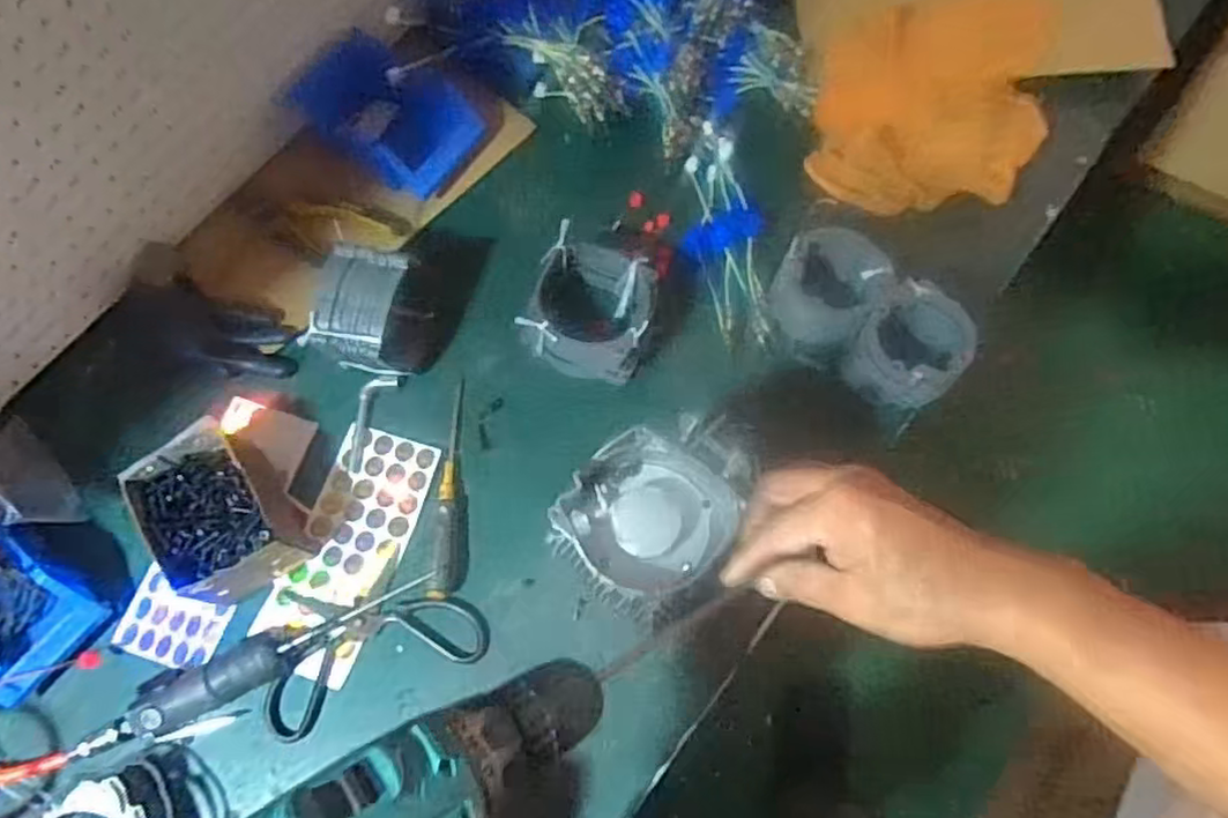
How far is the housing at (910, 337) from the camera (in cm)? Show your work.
Endpoints: (953, 298), (871, 402)
Real size ≈ 13.2 cm
Apparent size = √((953 - 871)² + (402 - 298)²) = 132 px
Focal length ≈ 760 px
Depth = focal length · real size / apparent size = 760 · 13.2 / 132 = 76.0 cm
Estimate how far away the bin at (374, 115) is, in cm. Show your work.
Endpoints: (316, 54), (467, 166)
Real size ≈ 21.3 cm
Apparent size = √((467 - 316)² + (166 - 54)²) = 188 px
Depth = focal length · real size / apparent size = 760 · 21.3 / 188 = 86.1 cm
